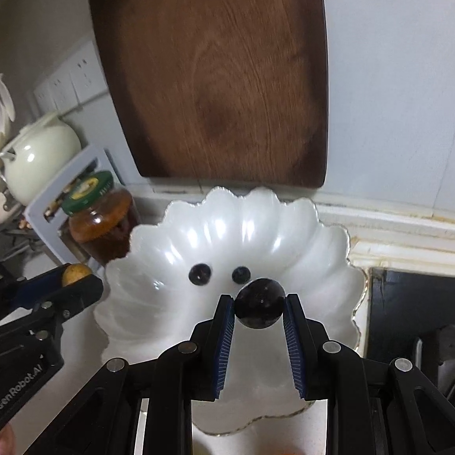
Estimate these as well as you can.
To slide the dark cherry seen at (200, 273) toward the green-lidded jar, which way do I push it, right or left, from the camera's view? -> Left
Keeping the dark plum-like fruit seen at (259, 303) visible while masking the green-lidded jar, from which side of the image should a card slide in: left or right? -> Left
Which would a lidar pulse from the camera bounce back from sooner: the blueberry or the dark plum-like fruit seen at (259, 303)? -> The dark plum-like fruit
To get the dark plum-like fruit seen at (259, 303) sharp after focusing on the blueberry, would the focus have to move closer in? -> Yes
